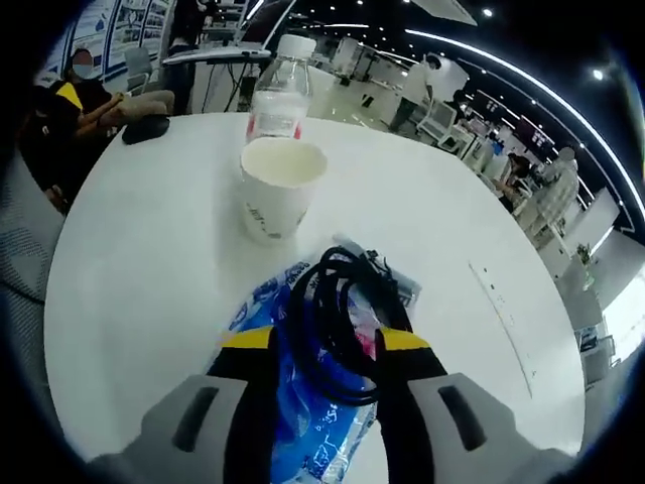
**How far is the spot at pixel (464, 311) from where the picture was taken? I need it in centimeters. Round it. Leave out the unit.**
29

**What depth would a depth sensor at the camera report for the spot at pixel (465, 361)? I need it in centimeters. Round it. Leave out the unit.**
21

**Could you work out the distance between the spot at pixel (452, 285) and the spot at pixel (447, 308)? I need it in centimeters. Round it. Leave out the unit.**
6

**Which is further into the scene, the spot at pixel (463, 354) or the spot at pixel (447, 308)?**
spot at pixel (447, 308)

